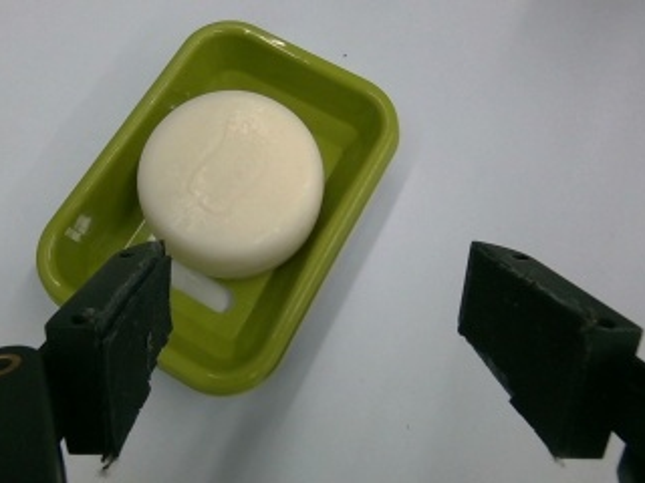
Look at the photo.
Input: To place the soap at [230, 182] at the dish at [355, 121], which direction across the image would it travel, left or right?
Output: right
Input: From this view, does the soap at [230, 182] appear narrower than 100 mm?
Output: Yes
